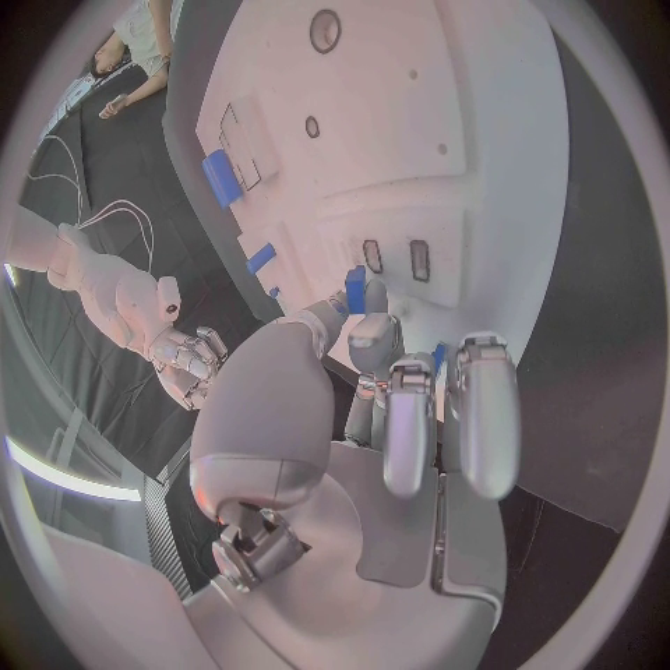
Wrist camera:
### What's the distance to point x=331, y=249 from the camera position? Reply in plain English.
17.0 cm.

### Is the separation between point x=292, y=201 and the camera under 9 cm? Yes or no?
No

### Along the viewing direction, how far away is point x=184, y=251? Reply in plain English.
It's 79.1 cm away.

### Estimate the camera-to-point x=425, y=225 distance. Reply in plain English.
The camera is 9.6 cm from point x=425, y=225.

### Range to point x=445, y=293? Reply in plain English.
Roughly 11.3 cm.

